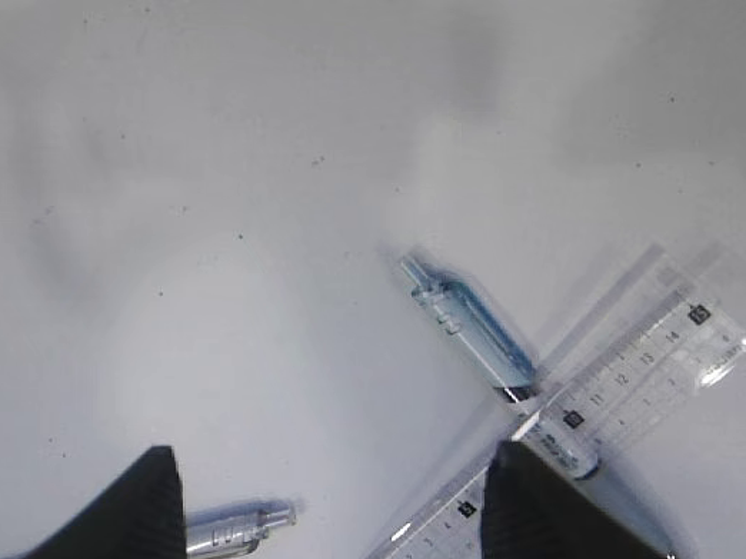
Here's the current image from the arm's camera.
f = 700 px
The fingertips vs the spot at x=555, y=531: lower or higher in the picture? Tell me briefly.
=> The fingertips are higher in the picture.
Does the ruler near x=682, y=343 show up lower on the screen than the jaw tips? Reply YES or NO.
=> NO.
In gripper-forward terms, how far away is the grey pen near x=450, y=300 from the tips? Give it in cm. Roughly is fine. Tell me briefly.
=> Approximately 11 centimetres.
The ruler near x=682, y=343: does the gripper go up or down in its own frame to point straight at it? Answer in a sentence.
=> In the gripper's own frame, the vertical direction toward the ruler near x=682, y=343 is down.
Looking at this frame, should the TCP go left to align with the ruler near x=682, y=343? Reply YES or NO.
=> NO.
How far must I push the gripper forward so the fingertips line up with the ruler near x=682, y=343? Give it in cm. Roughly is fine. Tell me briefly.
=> Approx. 10 centimetres.
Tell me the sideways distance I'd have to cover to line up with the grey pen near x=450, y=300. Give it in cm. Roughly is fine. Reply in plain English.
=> 4 centimetres to the right to line up with the grey pen near x=450, y=300.
